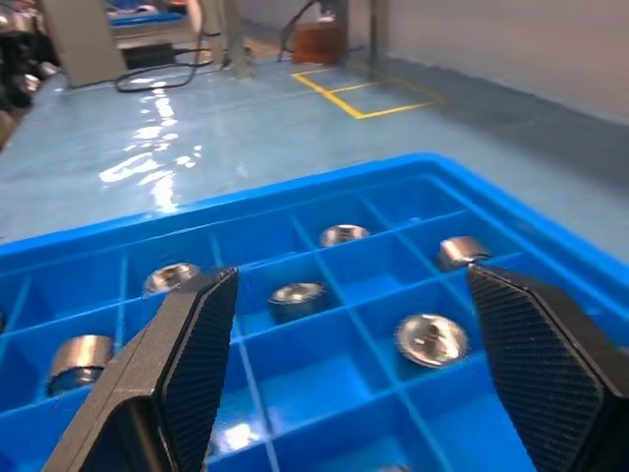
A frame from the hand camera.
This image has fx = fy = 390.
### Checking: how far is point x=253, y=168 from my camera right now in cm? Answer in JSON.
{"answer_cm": 45.0}

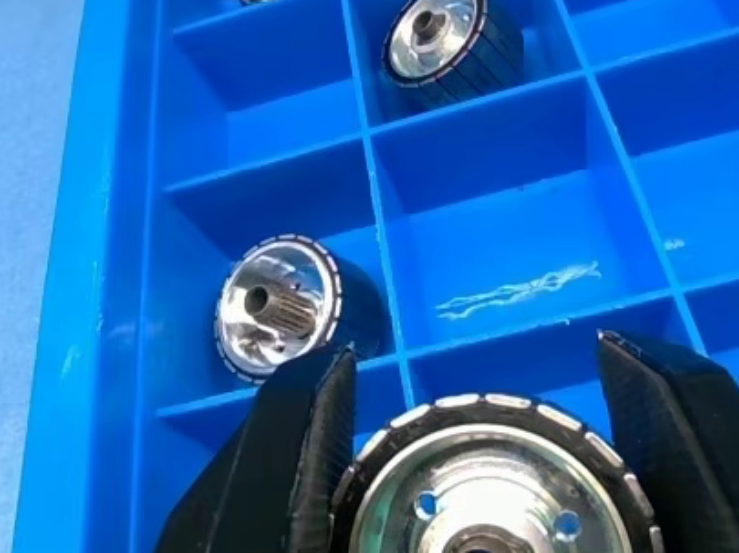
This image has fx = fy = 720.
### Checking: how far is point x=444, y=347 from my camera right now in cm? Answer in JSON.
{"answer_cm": 13.3}

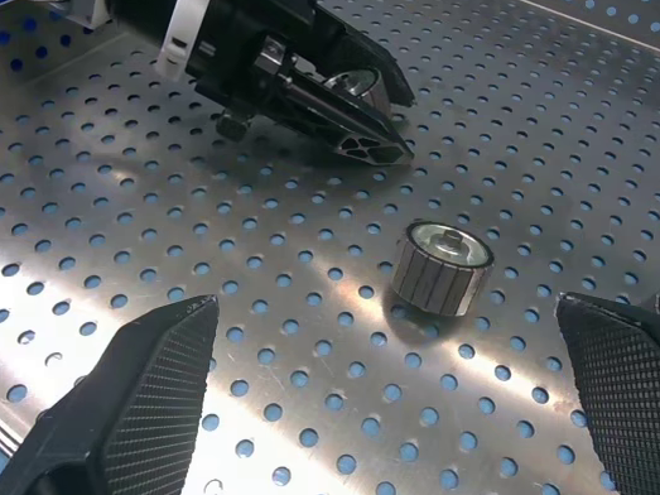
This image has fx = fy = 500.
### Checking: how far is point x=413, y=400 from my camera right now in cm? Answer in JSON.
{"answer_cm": 18.5}

